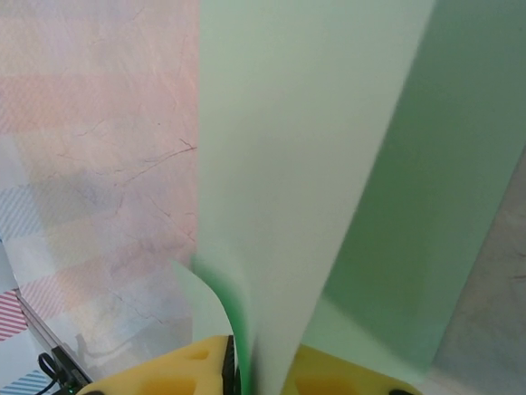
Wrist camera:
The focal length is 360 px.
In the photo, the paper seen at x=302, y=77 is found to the right of the gripper.
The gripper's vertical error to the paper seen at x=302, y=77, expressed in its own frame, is 2.6 in up.
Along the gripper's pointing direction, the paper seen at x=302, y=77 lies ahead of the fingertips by 1.1 in.
